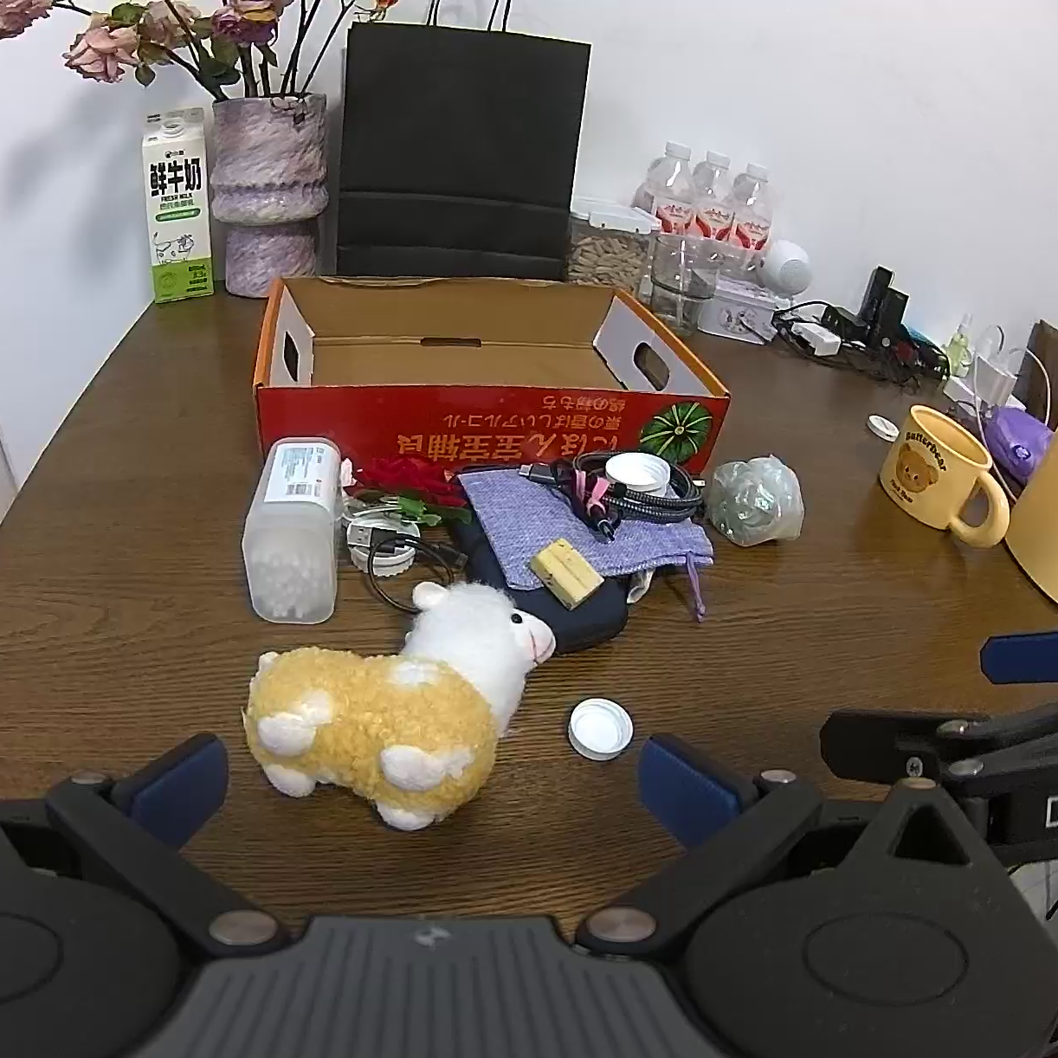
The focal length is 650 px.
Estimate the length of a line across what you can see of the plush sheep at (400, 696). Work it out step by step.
Real size ~ 8.5 cm
Opposite edges: (307, 648), (494, 746)
Size in the image = sqrt((494 - 307)**2 + (746 - 648)**2) = 211 px
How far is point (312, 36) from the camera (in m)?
0.545
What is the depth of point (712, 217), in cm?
68.7
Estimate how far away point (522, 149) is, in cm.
57.8
